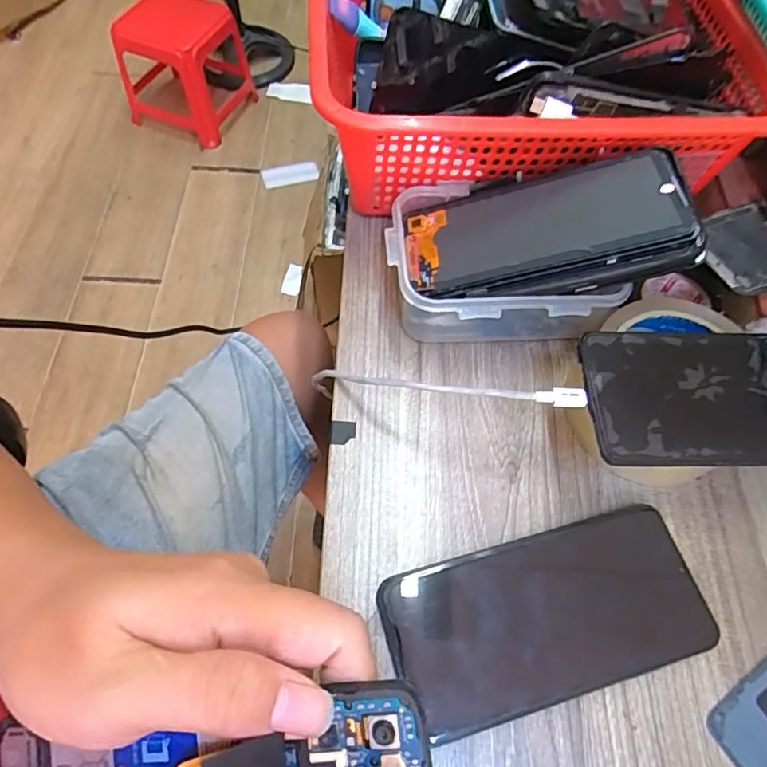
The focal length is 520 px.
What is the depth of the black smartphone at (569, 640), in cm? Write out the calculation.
Opposite edges: (393, 670), (688, 567)
Physical span parallel to the image plane ≈ 15.6 cm
Span in the image = √((688 - 393)² + (670 - 567)²) = 312 px
Distance from the camera = focal length × physical span / span in the image = 520 × 15.6 / 312 = 26.0 cm
